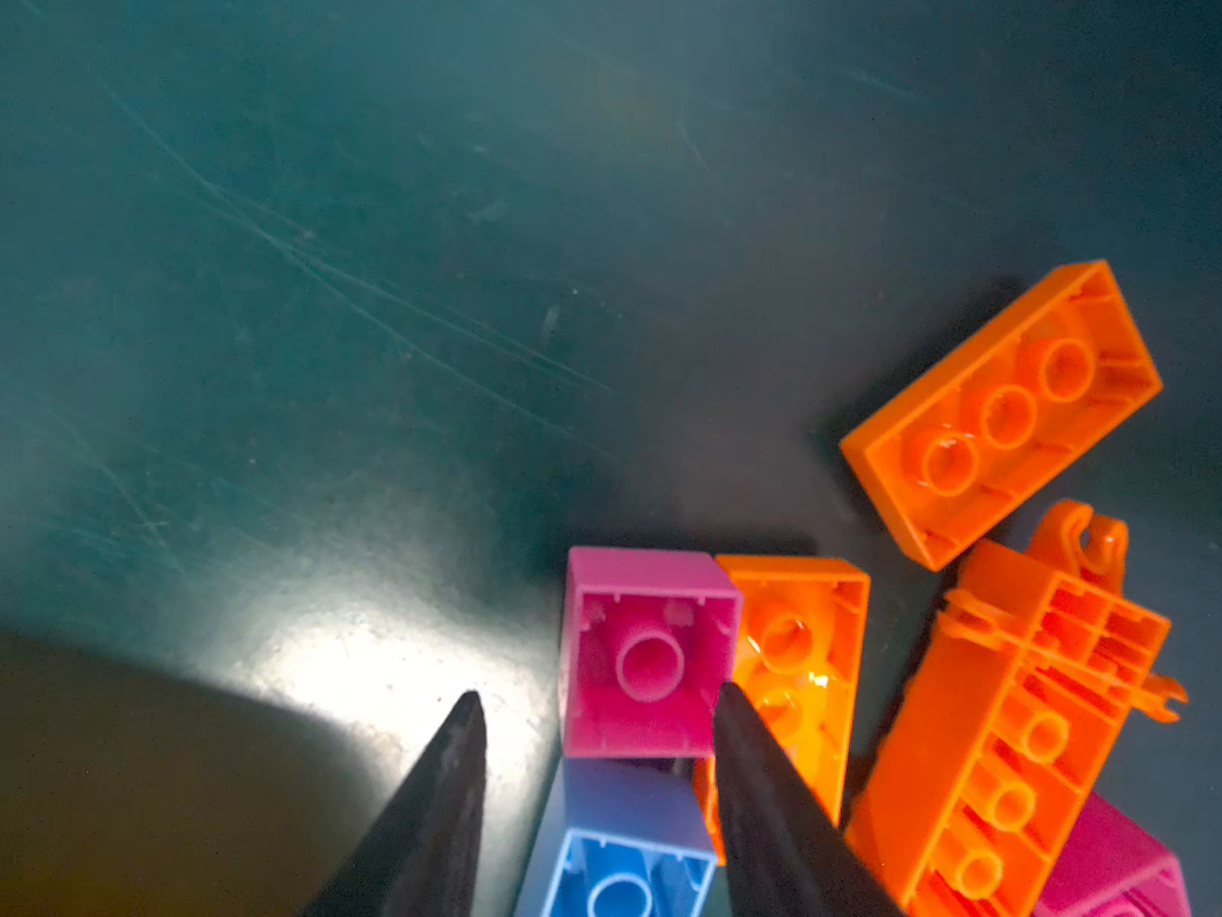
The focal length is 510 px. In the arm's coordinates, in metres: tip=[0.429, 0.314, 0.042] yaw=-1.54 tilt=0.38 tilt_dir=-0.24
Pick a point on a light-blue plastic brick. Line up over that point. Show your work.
Light-blue plastic brick: at (623, 857)
Going straight down, the gripper lands at: (580, 700)
Offset right in the image: about 0.008 m
Offset up in the image: about -0.031 m
Image right, in the arm's axes = (cos(yaw), sin(yaw)) = (cos(-1.54), sin(-1.54)) = (0.031, -1.000)
Image up, in the arm's axes = (-sin(yaw), cos(yaw)) = (1.000, 0.031)
Move = offset right * image right + offset up * image up = 0.008 * (0.031, -1.000) + (-0.031) * (1.000, 0.031) = (-0.031, -0.009) m
Target = tip + move = (0.429, 0.314) + (-0.031, -0.009) = (0.398, 0.305) m
Distance to move = sqrt((-0.031)^2 + (-0.009)^2) = 0.032 m
Already lined up (within 0.02 m)? 0.032 >= 0.02, so no
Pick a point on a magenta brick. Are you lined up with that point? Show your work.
Magenta brick: at (649, 632)
Going straight down, the gripper lands at: (580, 700)
Offset right in the image: about 0.012 m
Offset up in the image: about 0.013 m
Image right, in the arm's axes = (cos(yaw), sin(yaw)) = (cos(-1.54), sin(-1.54)) = (0.031, -1.000)
Image up, in the arm's axes = (-sin(yaw), cos(yaw)) = (1.000, 0.031)
Move = offset right * image right + offset up * image up = 0.012 * (0.031, -1.000) + 0.013 * (1.000, 0.031) = (0.013, -0.012) m
Target = tip + move = (0.429, 0.314) + (0.013, -0.012) = (0.442, 0.302) m
Distance to move = sqrt(0.013^2 + (-0.012)^2) = 0.018 m
Lined up (within 0.02 m)? 0.018 < 0.02, so yes
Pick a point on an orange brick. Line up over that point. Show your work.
Orange brick: at (1026, 396)
Going straight down, the gripper lands at: (580, 700)
Offset right in the image: about 0.096 m
Offset up in the image: about 0.053 m
Image right, in the arm's axes = (cos(yaw), sin(yaw)) = (cos(-1.54), sin(-1.54)) = (0.031, -1.000)
Image up, in the arm's axes = (-sin(yaw), cos(yaw)) = (1.000, 0.031)
Move = offset right * image right + offset up * image up = 0.096 * (0.031, -1.000) + 0.053 * (1.000, 0.031) = (0.056, -0.094) m
Target = tip + move = (0.429, 0.314) + (0.056, -0.094) = (0.485, 0.220) m
Distance to move = sqrt(0.056^2 + (-0.094)^2) = 0.109 m
Already lined up (within 0.02 m)? 0.109 >= 0.02, so no
